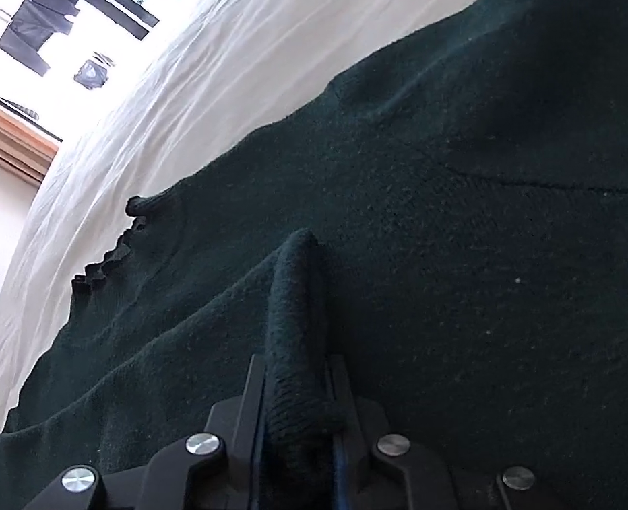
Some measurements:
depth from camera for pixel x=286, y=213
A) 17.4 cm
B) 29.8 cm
A)
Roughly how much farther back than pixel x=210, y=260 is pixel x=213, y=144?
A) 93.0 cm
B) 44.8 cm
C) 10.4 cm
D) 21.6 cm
C)
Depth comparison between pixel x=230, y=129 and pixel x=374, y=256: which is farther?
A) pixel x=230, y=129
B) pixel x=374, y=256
A)
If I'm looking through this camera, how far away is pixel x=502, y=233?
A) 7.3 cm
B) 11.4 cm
B)
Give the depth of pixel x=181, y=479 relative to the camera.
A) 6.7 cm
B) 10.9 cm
A)
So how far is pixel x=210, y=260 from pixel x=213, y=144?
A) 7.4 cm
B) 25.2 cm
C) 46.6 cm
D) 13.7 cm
D)
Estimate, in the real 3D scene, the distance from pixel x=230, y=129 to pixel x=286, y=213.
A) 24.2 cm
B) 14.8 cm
B)
